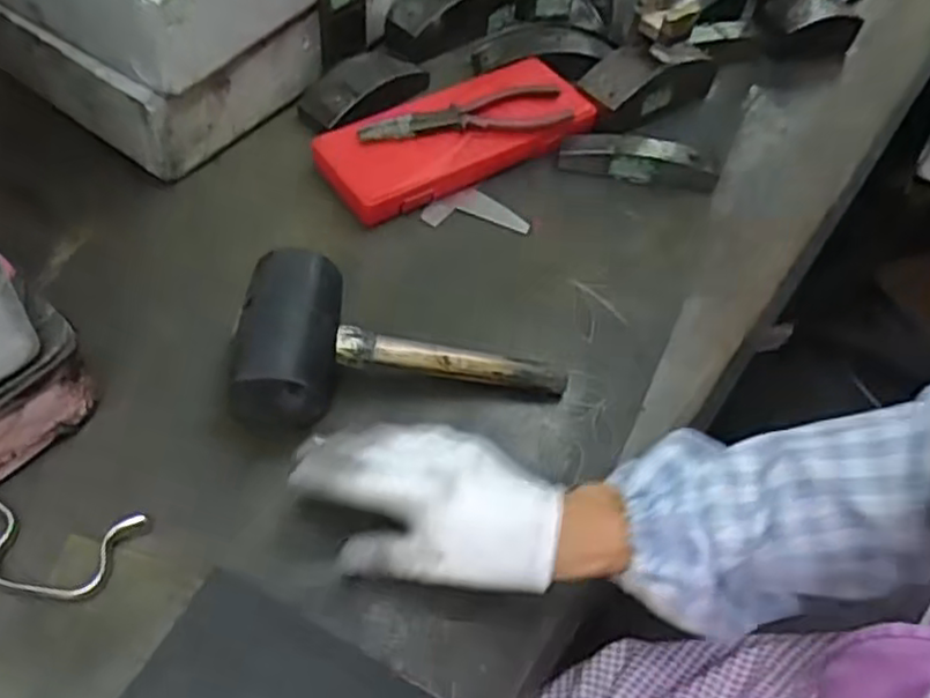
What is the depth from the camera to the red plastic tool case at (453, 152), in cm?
71.2
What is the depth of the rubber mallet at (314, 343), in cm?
55.9
